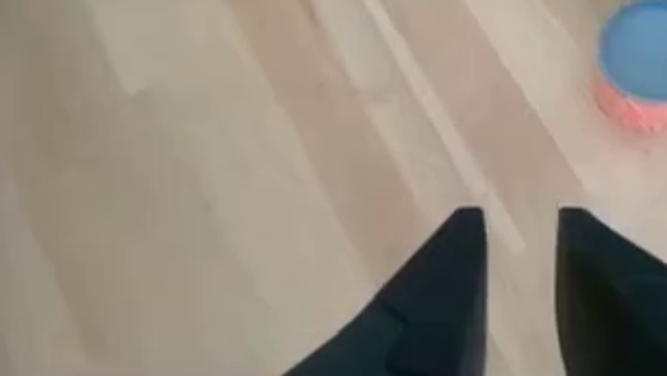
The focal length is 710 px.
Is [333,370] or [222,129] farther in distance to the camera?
[222,129]

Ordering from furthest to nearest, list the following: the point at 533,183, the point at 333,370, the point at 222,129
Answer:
the point at 222,129 > the point at 533,183 > the point at 333,370

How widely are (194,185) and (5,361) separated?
0.17 m

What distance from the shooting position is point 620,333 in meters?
0.08

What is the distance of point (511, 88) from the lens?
1.437 feet

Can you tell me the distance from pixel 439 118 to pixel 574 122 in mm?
86

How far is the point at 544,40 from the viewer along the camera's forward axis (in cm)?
43.7

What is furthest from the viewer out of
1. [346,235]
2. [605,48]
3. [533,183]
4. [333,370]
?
[346,235]

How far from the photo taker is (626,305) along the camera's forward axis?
2.94 inches

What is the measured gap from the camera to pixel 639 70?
1.183ft

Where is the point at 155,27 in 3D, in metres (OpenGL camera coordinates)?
(-0.128, 0.119, -0.535)

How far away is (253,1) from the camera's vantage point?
514 mm

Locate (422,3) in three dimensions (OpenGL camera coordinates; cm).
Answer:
(6.2, 12.7, -47.1)

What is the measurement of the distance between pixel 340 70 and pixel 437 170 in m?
0.10

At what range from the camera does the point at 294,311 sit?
0.45 m

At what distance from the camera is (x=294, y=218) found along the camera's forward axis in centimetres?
46.7

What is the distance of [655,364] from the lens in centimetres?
6.8

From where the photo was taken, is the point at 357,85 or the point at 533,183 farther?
the point at 357,85

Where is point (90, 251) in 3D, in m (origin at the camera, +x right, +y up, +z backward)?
(-0.160, -0.041, -0.509)

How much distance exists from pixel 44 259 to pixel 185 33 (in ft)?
0.60

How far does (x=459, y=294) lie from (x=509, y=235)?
0.36 m

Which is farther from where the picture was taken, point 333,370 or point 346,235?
point 346,235

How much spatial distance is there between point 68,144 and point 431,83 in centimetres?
26.5
